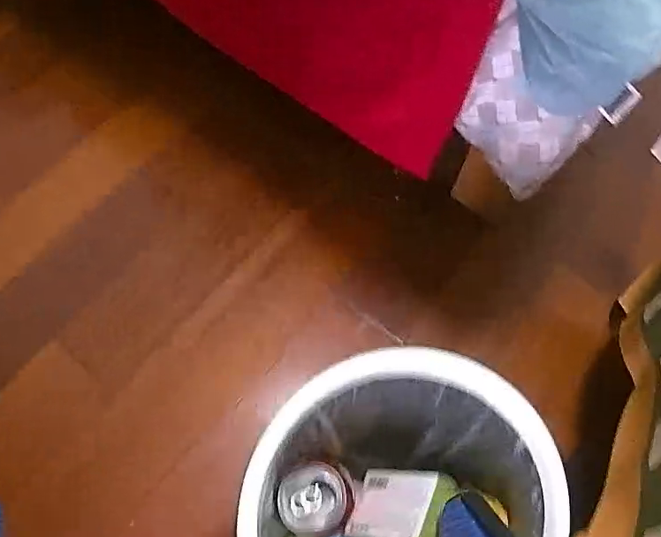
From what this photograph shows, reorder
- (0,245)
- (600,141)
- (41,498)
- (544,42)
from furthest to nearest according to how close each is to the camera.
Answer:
1. (600,141)
2. (0,245)
3. (41,498)
4. (544,42)

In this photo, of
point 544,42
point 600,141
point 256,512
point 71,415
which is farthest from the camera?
point 600,141

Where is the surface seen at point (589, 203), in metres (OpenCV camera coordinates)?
(0.485, -0.130, 0.921)

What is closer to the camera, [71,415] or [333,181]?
[71,415]

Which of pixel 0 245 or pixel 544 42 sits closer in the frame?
pixel 544 42

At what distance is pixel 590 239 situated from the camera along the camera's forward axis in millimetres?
872

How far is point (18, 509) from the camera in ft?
1.718

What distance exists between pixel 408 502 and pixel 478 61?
478 millimetres

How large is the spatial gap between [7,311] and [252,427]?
0.383 meters

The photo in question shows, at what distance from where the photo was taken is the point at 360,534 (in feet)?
1.481

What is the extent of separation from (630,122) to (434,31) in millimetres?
773

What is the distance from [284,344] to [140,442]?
0.220 meters

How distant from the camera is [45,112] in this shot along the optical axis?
867 millimetres

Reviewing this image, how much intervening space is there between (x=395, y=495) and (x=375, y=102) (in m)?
0.498

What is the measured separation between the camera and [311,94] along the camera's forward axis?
0.780 m

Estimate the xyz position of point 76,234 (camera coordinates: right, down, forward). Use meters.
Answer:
(-0.371, -0.058, 0.738)

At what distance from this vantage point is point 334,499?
0.390 metres

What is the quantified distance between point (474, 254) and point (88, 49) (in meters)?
0.838

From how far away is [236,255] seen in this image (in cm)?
75.2

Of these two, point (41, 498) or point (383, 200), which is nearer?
point (41, 498)

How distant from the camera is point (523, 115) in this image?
57.6cm

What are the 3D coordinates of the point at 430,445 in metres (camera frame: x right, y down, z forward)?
(0.096, 0.157, 0.470)

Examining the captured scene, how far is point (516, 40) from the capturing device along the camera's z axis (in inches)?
20.96
